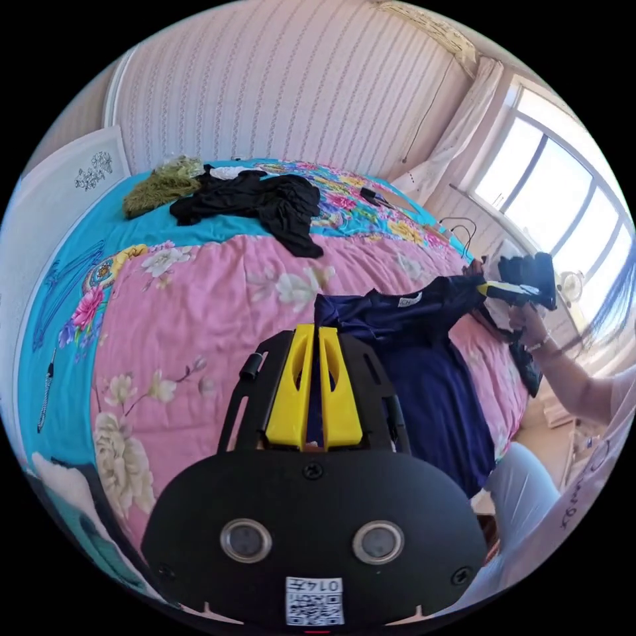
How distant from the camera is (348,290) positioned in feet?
1.566

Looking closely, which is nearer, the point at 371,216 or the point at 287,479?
the point at 287,479

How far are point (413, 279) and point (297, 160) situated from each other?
1.481 m

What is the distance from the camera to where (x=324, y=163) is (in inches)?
51.32

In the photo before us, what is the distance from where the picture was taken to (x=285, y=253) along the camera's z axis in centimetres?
49.4

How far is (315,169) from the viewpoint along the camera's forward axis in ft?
3.724

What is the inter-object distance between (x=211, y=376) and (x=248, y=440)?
0.282 m

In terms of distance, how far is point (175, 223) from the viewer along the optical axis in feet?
1.548

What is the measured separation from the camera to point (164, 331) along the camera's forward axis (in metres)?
0.291

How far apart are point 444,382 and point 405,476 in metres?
0.463

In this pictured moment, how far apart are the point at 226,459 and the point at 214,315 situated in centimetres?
34.8

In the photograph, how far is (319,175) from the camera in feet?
3.454

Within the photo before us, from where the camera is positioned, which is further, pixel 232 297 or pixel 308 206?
pixel 308 206

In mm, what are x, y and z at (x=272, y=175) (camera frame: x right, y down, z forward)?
(-276, -850, 847)

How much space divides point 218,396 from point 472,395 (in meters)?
0.598

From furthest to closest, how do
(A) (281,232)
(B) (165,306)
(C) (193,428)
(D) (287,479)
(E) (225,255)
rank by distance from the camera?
1. (A) (281,232)
2. (E) (225,255)
3. (B) (165,306)
4. (C) (193,428)
5. (D) (287,479)

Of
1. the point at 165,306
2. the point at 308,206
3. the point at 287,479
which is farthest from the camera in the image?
the point at 308,206

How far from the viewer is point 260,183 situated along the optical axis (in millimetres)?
683

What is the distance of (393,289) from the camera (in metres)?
0.533

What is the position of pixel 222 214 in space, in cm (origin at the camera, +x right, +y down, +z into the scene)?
(-34.4, -38.5, 53.7)

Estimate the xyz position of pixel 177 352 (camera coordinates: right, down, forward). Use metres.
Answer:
(-0.263, 0.051, 0.281)

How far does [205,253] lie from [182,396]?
36.3 cm
